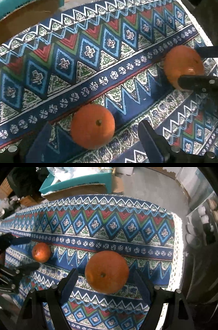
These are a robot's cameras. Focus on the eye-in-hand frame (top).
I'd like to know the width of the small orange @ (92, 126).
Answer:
1.7 inches
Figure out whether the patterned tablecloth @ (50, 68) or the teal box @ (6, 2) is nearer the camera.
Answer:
The patterned tablecloth
